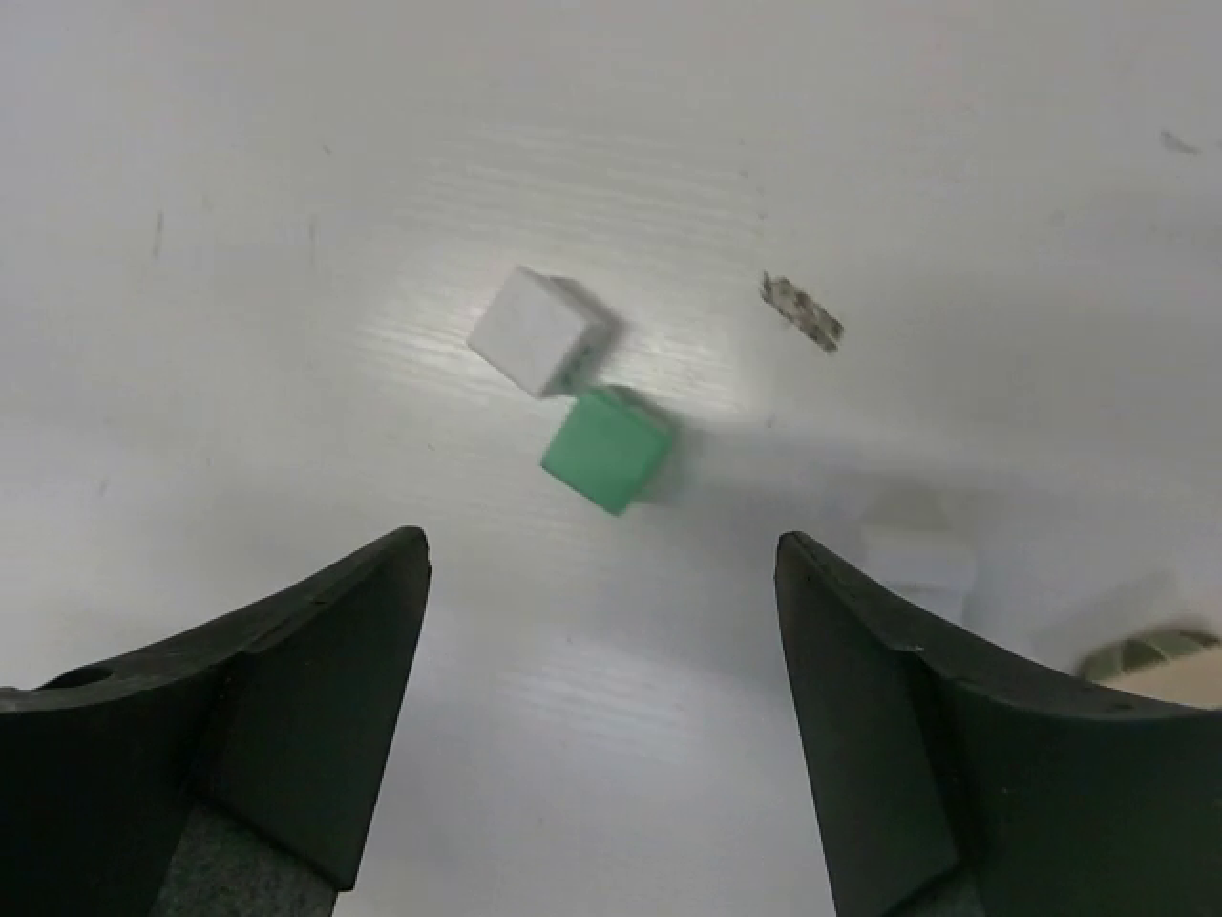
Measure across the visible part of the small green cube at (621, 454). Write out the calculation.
Actual size: about 3.0 cm
Edges: (567, 418), (651, 474)
Size in the image = sqrt((651 - 567)^2 + (474 - 418)^2) = 101 px
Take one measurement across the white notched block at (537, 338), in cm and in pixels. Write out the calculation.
Actual size: about 3.2 cm
Edges: (510, 378), (570, 292)
Size in the image = sqrt((570 - 510)^2 + (378 - 292)^2) = 105 px
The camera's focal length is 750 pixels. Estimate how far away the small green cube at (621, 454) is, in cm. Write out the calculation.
Distance from the camera = focal length * actual size / size in the image = 750 * 3.0 / 101 = 22.3 cm
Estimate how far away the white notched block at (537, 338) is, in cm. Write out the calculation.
Distance from the camera = focal length * actual size / size in the image = 750 * 3.2 / 105 = 22.9 cm
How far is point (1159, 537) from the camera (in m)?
0.23
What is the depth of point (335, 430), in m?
0.27
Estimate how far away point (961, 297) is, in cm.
22.9
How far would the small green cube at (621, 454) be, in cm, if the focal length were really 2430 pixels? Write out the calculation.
Distance from the camera = focal length * actual size / size in the image = 2430 * 3.0 / 101 = 72.2 cm
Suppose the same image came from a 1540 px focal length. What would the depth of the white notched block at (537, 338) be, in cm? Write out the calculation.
Distance from the camera = focal length * actual size / size in the image = 1540 * 3.2 / 105 = 46.9 cm
